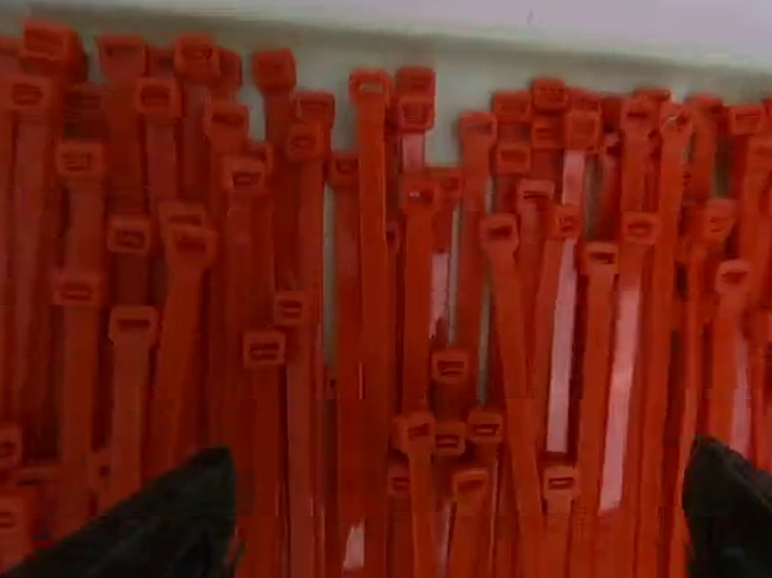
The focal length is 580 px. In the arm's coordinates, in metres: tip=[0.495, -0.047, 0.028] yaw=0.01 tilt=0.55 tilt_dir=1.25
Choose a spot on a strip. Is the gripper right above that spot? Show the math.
Strip: at (498, 228)
Going straight down, the gripper lands at: (430, 422)
Offset right in the image ≈ 0.017 m
Offset up in the image ≈ 0.046 m
Image right, in the arm's axes = (cos(yaw), sin(yaw)) = (cos(0.01), sin(0.01)) = (1.000, 0.010)
Image up, in the arm's axes = (-sin(yaw), cos(yaw)) = (-0.010, 1.000)
Move = offset right × image right + offset up × image up = 0.017 × (1.000, 0.010) + 0.046 × (-0.010, 1.000) = (0.017, 0.046) m
Goal = tip + move = (0.495, -0.047) + (0.017, 0.046) = (0.512, -0.001) m
Length of the move = √(0.017² + 0.046²) = 0.049 m
Lined up (within 0.02 m)? 0.049 ≥ 0.02, so no
